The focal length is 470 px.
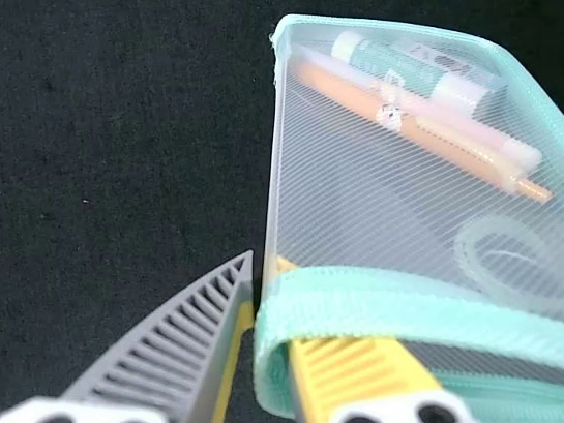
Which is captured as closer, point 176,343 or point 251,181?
point 176,343

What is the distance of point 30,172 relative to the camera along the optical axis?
0.888 ft

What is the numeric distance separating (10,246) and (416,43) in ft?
0.830

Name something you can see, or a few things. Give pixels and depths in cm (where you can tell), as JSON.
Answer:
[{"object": "pouch", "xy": [377, 208]}, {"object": "orange pen", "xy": [428, 136], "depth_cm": 21.8}]

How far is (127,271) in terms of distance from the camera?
0.883ft

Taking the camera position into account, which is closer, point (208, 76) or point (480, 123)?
point (480, 123)

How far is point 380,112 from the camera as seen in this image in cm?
22.4

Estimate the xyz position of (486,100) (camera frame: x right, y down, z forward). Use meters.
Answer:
(0.099, -0.054, 0.227)

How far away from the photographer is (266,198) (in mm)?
266

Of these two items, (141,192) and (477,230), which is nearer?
(477,230)

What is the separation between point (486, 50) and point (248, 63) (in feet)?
0.429

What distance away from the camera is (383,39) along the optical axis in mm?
247

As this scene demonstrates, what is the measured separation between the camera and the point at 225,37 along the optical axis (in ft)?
0.869

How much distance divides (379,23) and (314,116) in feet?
0.240

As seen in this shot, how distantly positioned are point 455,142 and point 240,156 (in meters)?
0.115

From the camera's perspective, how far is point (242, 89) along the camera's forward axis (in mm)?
265

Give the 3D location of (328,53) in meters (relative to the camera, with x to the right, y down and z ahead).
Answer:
(0.024, -0.083, 0.245)

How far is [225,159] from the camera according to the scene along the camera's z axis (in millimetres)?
266
